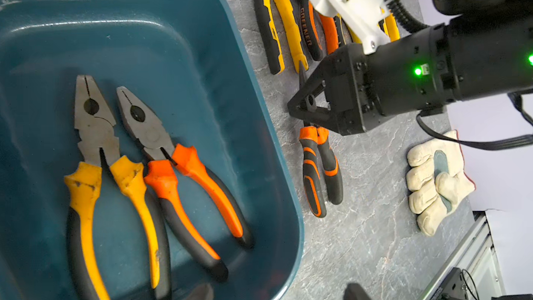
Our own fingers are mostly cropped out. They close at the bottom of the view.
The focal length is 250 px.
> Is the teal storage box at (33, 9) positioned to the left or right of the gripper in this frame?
left
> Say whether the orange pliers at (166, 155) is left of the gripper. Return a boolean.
True
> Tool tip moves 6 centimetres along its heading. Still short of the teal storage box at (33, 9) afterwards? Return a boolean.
True
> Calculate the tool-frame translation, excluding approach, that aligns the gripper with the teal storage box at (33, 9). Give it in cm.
left 16.0, up 9.3
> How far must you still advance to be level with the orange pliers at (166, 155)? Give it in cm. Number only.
11.9
